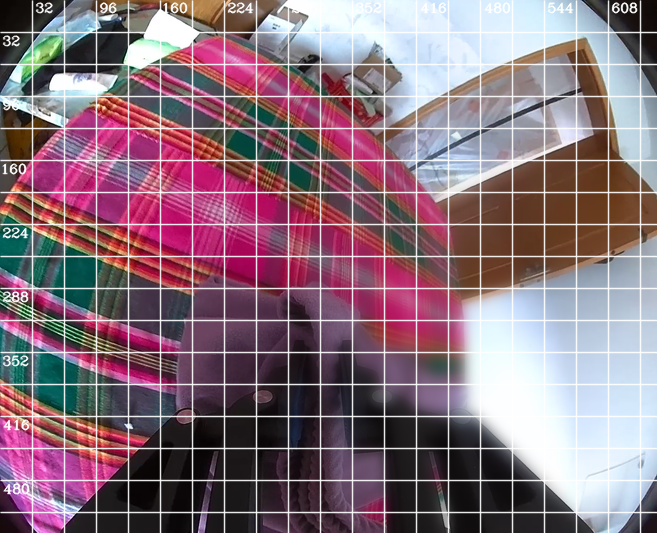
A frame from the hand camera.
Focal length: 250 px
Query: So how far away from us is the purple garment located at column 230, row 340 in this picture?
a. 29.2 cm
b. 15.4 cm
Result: b. 15.4 cm
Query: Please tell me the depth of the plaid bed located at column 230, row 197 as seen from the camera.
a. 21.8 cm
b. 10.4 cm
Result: a. 21.8 cm
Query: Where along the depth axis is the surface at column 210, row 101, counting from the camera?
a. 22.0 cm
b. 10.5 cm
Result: a. 22.0 cm
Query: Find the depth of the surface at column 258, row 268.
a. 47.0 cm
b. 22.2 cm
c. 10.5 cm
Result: b. 22.2 cm
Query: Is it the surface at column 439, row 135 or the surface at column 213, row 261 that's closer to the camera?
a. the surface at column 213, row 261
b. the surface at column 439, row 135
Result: a. the surface at column 213, row 261
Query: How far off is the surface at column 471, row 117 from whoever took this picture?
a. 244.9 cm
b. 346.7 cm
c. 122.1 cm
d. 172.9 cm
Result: c. 122.1 cm
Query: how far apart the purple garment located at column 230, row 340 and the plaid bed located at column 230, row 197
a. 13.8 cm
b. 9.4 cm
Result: a. 13.8 cm
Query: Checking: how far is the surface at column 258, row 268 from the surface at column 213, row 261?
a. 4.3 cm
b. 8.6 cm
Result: a. 4.3 cm
